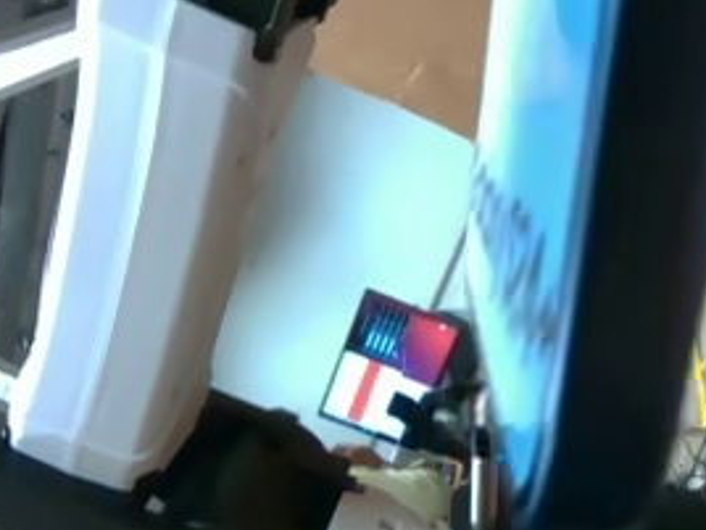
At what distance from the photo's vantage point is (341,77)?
0.918 metres

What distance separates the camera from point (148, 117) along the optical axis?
0.274 m

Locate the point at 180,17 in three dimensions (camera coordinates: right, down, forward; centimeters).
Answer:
(-4.7, -6.9, 25.9)

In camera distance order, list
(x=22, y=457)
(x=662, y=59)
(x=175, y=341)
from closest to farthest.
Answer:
(x=662, y=59), (x=175, y=341), (x=22, y=457)

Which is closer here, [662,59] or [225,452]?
[662,59]

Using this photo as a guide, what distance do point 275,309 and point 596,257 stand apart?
4506mm

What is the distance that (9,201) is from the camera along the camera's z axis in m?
4.482

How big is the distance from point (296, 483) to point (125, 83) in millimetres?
177

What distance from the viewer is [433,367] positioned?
12.048 ft

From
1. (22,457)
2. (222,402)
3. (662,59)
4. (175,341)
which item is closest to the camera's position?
(662,59)

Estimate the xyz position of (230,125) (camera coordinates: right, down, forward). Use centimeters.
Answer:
(-3.5, -4.1, 27.3)

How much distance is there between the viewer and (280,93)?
28.7 cm

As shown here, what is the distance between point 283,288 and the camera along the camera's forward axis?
14.685ft

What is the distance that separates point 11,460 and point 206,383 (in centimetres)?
7.3

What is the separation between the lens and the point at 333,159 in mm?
4207

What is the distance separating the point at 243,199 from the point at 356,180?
3.917m

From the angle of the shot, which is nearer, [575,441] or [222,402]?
[575,441]

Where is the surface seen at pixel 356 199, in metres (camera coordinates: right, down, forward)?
(0.037, -0.310, 4.216)

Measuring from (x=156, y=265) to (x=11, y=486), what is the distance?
0.105m

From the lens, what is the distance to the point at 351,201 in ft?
13.881

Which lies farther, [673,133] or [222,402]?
[222,402]

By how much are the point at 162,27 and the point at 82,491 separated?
170mm

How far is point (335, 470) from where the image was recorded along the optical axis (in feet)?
1.244
